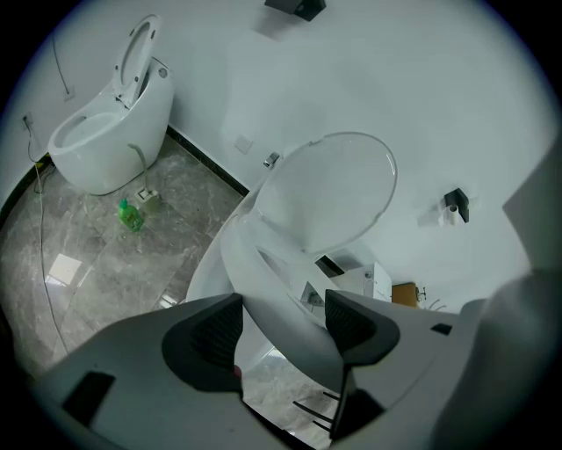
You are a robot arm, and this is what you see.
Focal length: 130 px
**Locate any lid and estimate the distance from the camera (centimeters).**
(330, 193), 35.5 cm

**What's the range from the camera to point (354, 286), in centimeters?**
Point (354, 286) lies at roughly 74.2 cm from the camera.

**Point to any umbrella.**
I'd need a view that shows the umbrella, and this one doesn't.

